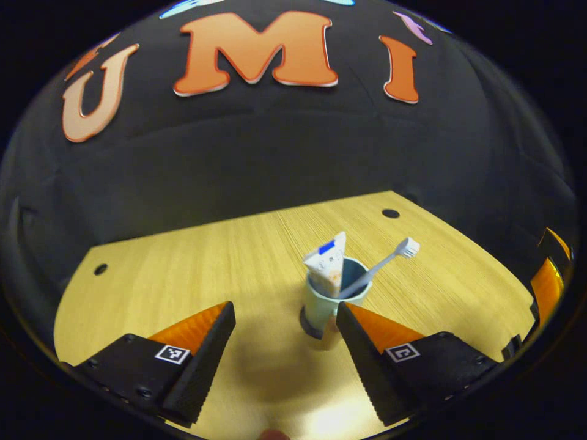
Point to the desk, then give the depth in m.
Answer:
(182, 275), 0.327 m

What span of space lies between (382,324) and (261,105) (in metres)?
0.384

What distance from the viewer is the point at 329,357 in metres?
0.193

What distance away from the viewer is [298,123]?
1.103ft

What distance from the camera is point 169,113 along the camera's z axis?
249mm

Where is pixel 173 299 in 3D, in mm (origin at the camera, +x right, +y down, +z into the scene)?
(-212, 160, 273)

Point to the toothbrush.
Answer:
(384, 264)

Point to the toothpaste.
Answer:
[330,264]

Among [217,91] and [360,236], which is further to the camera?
[360,236]

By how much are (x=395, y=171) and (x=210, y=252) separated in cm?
52.8

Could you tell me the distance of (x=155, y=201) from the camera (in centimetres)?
34.6

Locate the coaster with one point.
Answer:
(309, 327)

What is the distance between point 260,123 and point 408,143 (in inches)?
15.39

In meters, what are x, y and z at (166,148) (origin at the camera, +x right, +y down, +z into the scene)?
(-0.235, -0.157, 0.288)

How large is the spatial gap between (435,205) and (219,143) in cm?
78.6

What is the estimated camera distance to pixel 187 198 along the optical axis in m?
0.368

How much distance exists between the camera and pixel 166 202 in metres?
0.356

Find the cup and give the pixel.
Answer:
[328, 302]

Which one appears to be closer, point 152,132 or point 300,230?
point 152,132

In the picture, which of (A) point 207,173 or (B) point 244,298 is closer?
(B) point 244,298

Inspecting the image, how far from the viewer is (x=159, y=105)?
230 mm

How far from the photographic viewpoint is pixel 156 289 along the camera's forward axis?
0.286 m
